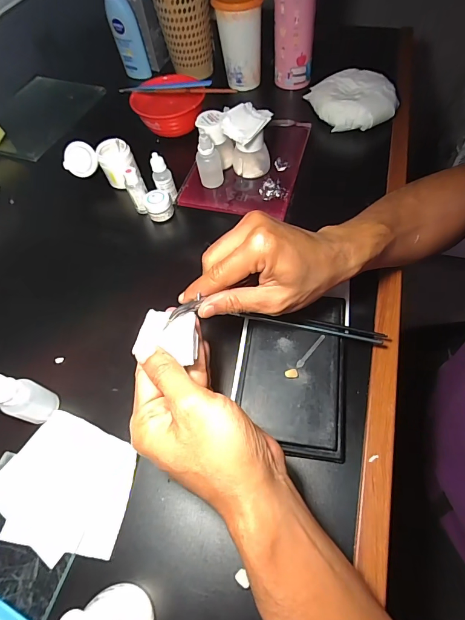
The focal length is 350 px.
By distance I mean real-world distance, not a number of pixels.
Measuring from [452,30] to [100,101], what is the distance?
0.885m

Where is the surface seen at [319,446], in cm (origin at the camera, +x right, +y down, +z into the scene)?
(7.4, 11.4, 29.1)

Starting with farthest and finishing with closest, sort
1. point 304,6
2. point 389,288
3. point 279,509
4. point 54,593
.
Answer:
point 304,6
point 389,288
point 54,593
point 279,509

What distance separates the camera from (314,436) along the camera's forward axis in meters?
0.293

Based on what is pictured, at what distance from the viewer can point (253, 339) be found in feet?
1.125

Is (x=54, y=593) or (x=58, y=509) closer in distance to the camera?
(x=54, y=593)

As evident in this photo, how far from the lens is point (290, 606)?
0.189 metres

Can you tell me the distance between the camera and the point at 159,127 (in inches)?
20.20

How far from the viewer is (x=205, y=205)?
457 millimetres

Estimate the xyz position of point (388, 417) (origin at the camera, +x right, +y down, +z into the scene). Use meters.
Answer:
(0.139, 0.095, 0.303)

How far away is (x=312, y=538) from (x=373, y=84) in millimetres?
575

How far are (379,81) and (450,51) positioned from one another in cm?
63.2

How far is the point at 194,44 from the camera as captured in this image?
57.3 cm

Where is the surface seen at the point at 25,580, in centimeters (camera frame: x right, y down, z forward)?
(-15.4, 20.4, 28.5)

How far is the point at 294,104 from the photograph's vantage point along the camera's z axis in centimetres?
55.6

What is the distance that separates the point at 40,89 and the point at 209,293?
0.575 metres

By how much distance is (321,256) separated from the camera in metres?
0.283

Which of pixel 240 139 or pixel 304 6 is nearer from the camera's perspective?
pixel 240 139

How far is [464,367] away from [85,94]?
2.406ft

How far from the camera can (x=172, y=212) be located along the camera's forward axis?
0.460m

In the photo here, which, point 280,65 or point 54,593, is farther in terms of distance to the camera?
point 280,65

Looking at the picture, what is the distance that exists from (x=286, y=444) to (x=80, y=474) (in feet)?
0.596

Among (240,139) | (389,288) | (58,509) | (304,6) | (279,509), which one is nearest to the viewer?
(279,509)
